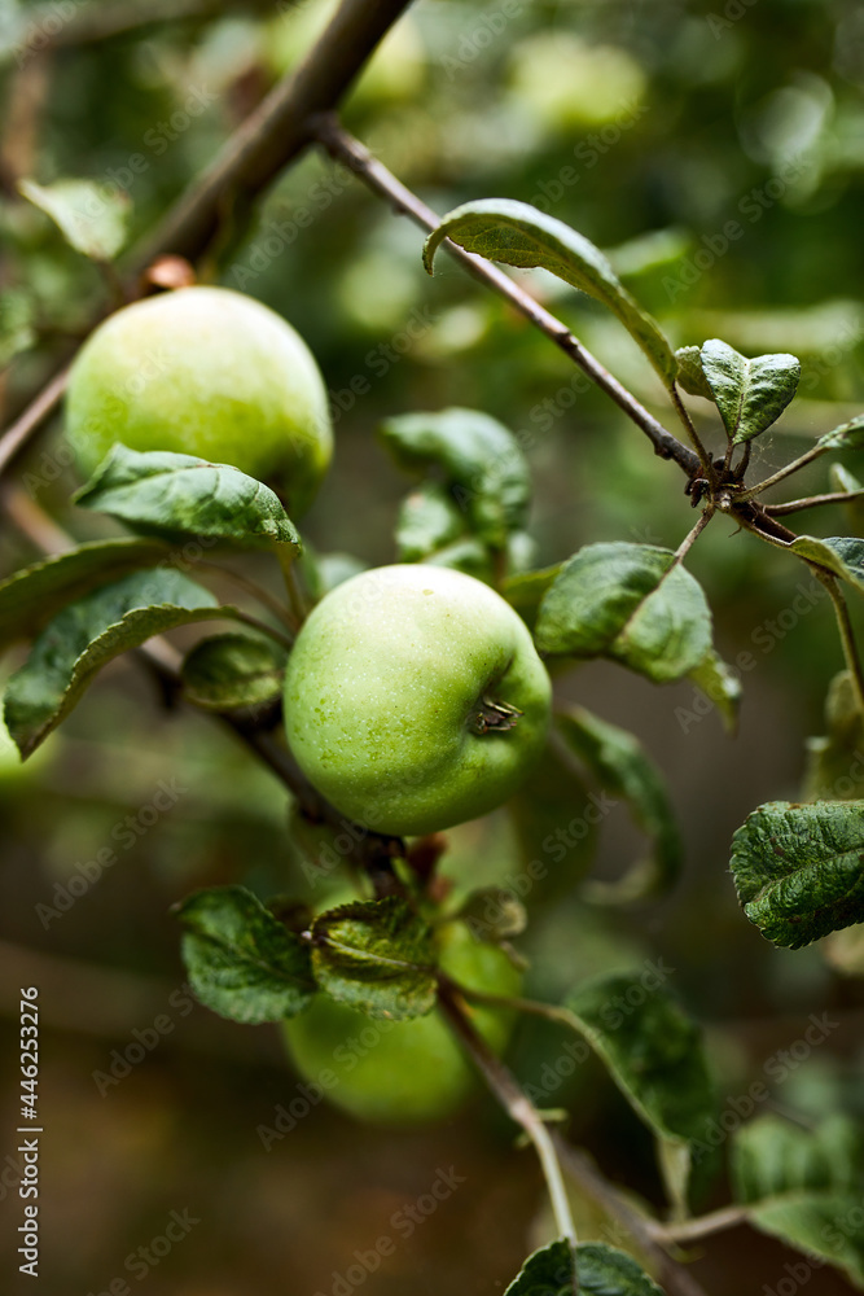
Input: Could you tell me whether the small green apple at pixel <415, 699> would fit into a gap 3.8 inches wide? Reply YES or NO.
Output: YES
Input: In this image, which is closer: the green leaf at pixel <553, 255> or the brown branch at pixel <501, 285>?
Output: the green leaf
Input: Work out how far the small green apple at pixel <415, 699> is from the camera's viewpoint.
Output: around 11.3 inches
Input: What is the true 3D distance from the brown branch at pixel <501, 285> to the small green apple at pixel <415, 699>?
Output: around 4.1 inches
